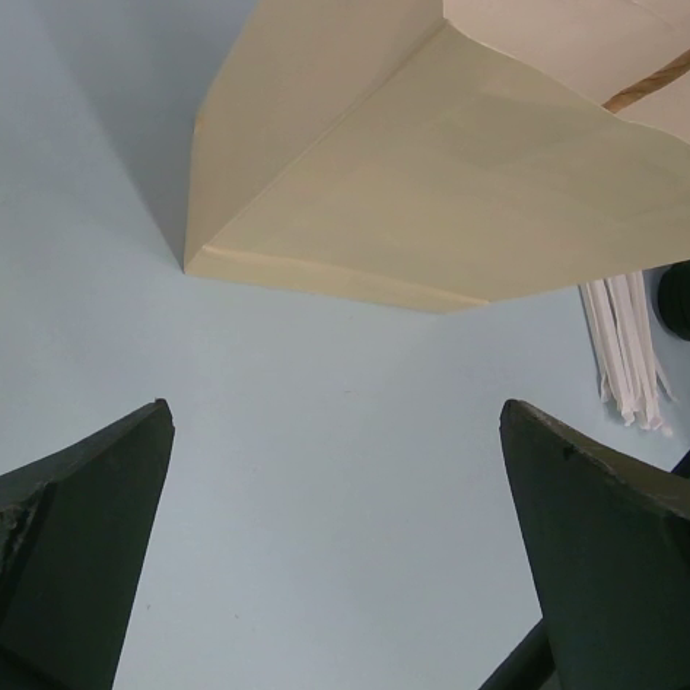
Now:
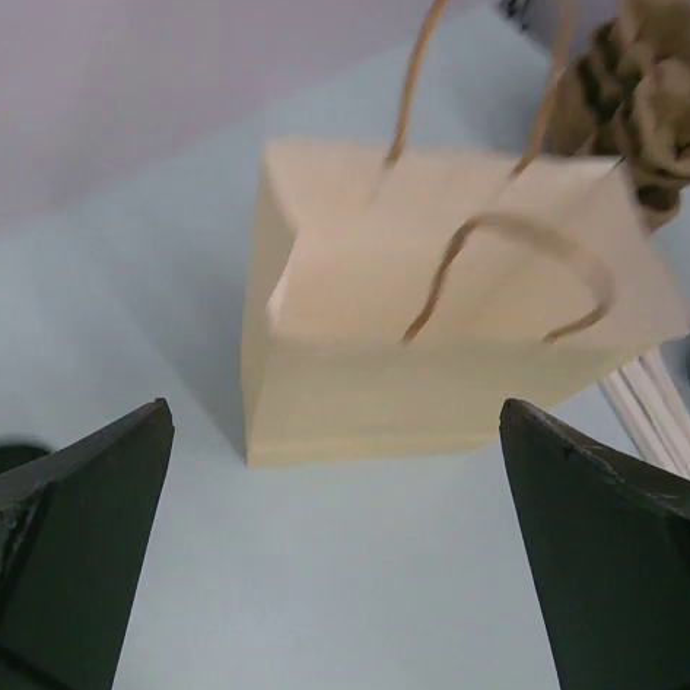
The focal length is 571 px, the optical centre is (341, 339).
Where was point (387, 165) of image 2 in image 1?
out of view
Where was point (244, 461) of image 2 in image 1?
[180, 265]
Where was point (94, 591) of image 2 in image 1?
on the gripper
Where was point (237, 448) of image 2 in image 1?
[172, 246]
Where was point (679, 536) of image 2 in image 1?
on the gripper
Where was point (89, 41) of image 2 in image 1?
out of view
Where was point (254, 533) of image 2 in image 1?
[182, 360]
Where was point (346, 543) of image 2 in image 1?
[291, 392]
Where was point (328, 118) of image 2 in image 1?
out of view
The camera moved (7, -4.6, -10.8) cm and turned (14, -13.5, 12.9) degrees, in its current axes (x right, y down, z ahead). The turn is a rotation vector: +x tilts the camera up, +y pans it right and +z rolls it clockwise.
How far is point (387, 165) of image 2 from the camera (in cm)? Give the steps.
Same point in image 1: out of view, so can't triangulate
Estimated depth ≈ 32.1 cm
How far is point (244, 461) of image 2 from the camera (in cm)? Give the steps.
Same point in image 1: (180, 265)
Lens distortion: small
With the camera's turn undone = (180, 265) rotated by (-14, 13.5, -12.9) degrees = (321, 427)
Disparity in x = 321 − 244 = 77 px
Pixels from centre = 321 − 341 = -20 px
Depth = (focal length × move right − pixels from centre × move ahead) ÷ disparity = (571 × 7 − (-20) × (-10.8)) ÷ 77 = (3997 − 216) ÷ 77 = 3781 ÷ 77 = 49.1 cm
